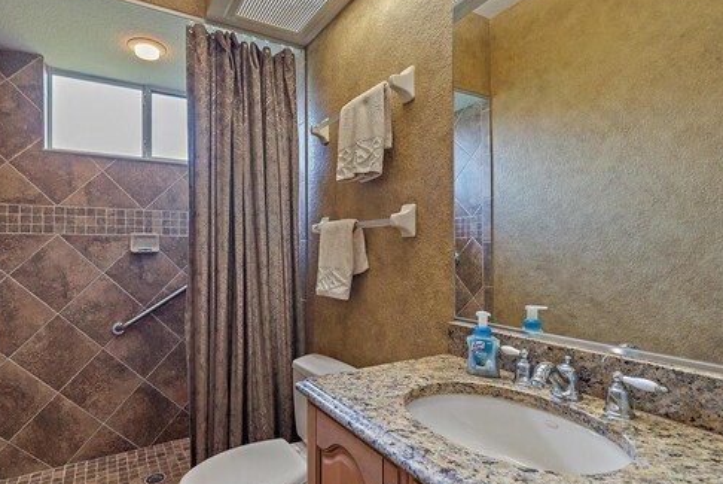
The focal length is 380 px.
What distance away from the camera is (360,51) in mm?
1686

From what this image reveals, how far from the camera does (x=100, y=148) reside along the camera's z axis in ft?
7.07

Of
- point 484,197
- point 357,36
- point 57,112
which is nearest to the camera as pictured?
point 484,197

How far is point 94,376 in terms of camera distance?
2.02 m

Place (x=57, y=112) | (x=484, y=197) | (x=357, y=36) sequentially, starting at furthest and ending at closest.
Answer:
1. (x=57, y=112)
2. (x=357, y=36)
3. (x=484, y=197)

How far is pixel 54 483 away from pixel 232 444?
102 centimetres

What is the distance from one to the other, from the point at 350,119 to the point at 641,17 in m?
0.92

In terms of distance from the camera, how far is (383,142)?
144 centimetres

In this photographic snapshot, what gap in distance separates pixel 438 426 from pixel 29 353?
2214 millimetres

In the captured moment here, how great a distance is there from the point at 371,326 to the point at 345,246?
35 centimetres

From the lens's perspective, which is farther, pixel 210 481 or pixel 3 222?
pixel 3 222

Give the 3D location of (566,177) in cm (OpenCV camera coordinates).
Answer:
(53, -17, 107)

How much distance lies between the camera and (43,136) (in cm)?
193

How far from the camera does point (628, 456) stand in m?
0.69

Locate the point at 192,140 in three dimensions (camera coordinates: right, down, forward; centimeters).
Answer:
(-80, -47, 169)

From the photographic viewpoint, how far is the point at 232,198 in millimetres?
1788

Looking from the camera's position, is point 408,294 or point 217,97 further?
point 217,97

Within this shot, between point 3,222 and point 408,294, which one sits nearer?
point 408,294

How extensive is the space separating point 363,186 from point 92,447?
2148 mm

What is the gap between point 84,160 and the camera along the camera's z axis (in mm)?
2032

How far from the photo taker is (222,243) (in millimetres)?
1730

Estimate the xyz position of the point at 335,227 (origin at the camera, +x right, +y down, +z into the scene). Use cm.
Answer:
(-12, -6, 165)

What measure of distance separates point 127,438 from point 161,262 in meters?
1.08
